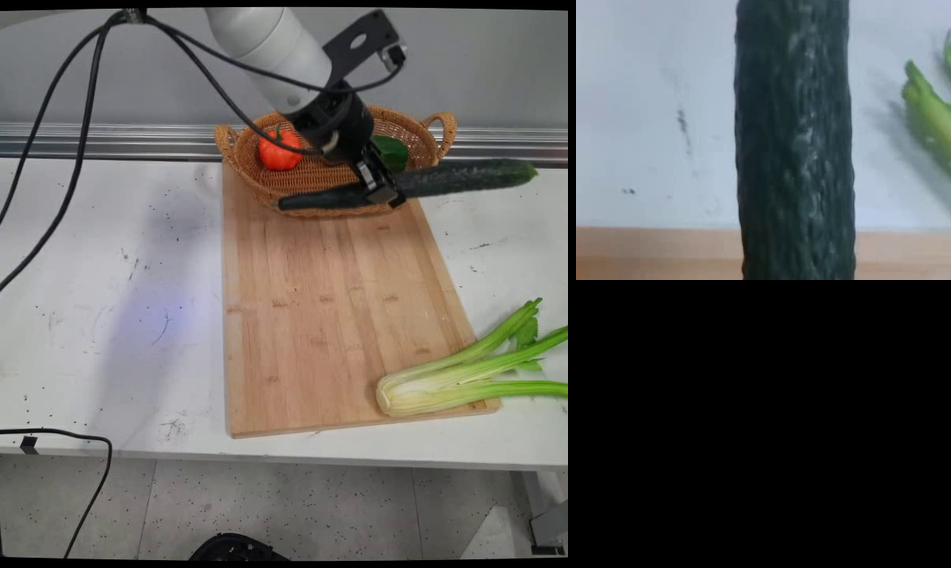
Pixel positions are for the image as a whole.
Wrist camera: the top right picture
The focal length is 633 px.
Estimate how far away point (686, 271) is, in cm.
39.0
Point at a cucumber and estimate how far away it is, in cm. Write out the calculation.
Pixel: (796, 225)
Endpoints: (738, 209), (854, 206)
Size in pixels = √((854 - 738)² + (209 - 206)²) = 116 px
True size ≈ 2.8 cm
Distance = focal length × true size / size in pixels = 633 × 2.8 / 116 = 15.3 cm
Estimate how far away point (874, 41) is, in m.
0.457
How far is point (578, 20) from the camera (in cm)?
47.3
